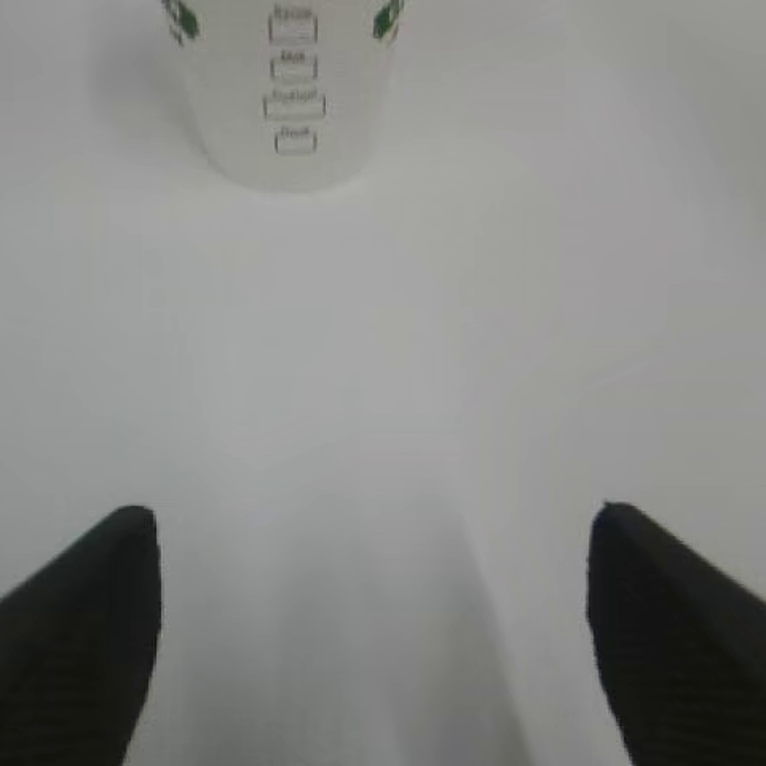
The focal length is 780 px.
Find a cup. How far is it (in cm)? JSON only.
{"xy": [284, 78], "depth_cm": 21.1}
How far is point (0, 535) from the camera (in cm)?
17.5
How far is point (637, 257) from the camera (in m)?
0.240
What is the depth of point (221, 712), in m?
0.155
